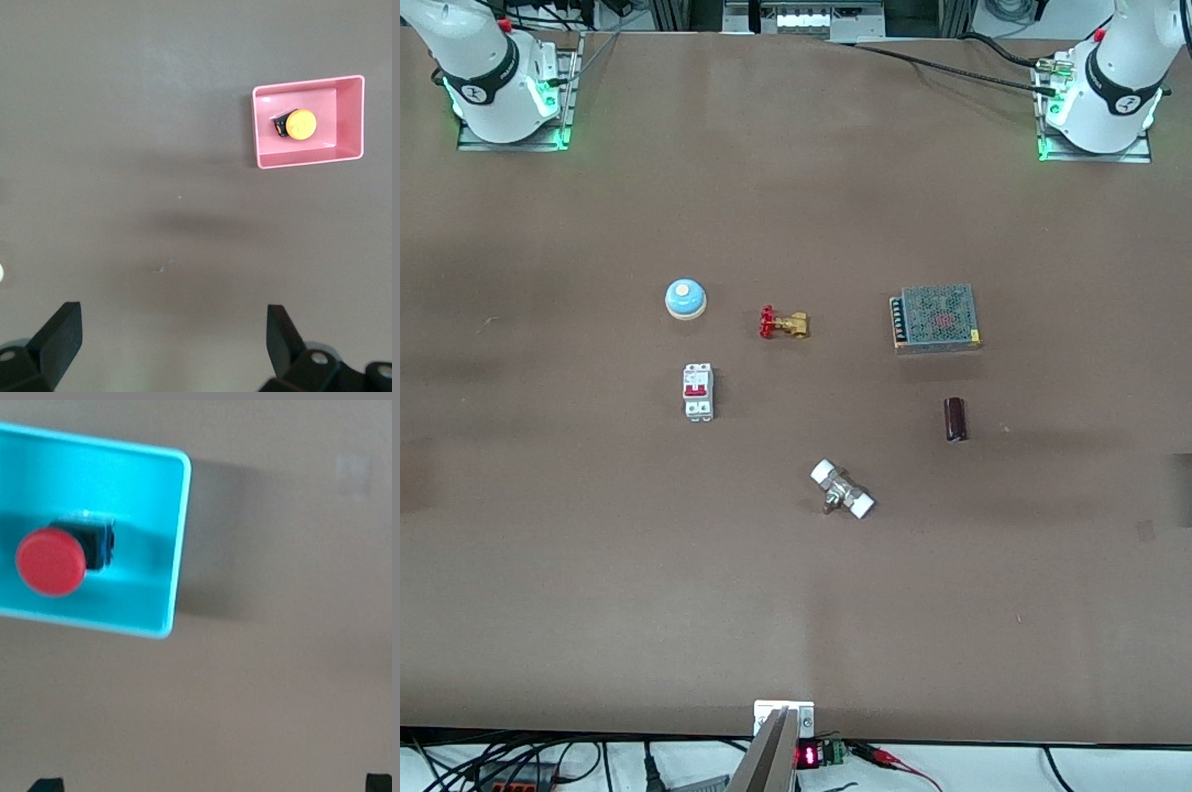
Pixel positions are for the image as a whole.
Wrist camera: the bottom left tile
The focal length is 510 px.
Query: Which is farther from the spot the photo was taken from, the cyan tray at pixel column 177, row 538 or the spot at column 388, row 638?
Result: The spot at column 388, row 638
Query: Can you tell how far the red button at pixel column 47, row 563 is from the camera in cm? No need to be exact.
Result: 29 centimeters
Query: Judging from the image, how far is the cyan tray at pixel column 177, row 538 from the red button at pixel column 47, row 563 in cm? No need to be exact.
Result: 7 centimeters
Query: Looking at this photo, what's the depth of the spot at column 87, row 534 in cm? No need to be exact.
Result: 32 centimeters
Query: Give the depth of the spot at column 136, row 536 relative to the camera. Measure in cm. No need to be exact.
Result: 36 centimeters
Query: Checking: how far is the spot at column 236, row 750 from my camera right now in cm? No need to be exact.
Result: 41 centimeters
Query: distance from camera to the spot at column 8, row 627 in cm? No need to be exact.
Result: 39 centimeters
